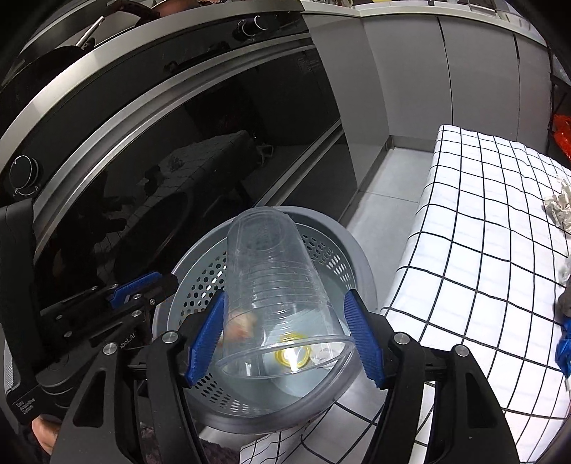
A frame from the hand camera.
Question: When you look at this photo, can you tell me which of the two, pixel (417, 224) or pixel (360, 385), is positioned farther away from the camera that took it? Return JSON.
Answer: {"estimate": "pixel (417, 224)"}

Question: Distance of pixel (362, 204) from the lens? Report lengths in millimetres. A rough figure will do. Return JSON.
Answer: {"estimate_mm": 859}

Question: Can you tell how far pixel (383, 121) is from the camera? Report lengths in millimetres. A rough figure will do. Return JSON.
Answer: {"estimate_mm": 871}

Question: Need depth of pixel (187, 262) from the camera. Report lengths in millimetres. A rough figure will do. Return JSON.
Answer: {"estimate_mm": 289}

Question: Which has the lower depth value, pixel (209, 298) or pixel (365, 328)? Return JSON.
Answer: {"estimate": "pixel (365, 328)"}

